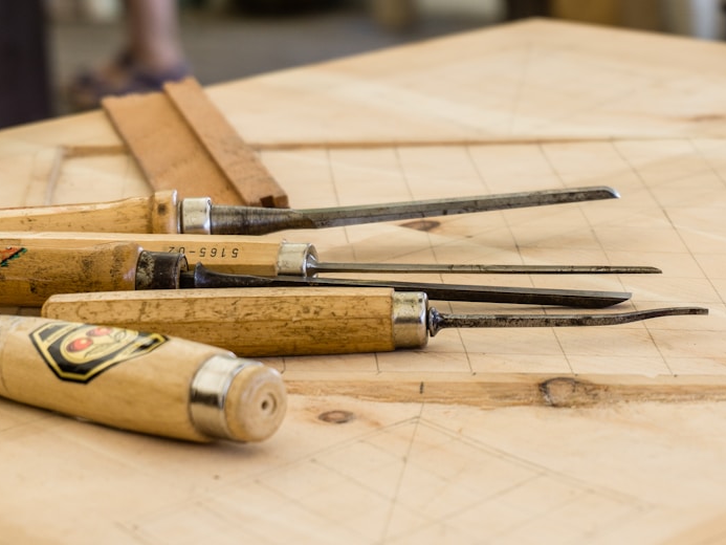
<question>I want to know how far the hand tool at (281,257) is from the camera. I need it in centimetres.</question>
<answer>64.8 centimetres</answer>
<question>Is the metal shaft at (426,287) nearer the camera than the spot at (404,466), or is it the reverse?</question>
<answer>the spot at (404,466)</answer>
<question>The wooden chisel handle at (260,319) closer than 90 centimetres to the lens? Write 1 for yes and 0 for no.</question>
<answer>1</answer>
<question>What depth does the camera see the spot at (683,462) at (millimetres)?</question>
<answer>552 millimetres</answer>
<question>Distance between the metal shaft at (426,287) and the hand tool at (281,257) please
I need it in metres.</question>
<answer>0.053 metres</answer>
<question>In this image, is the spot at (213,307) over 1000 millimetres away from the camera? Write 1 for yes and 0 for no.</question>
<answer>0</answer>
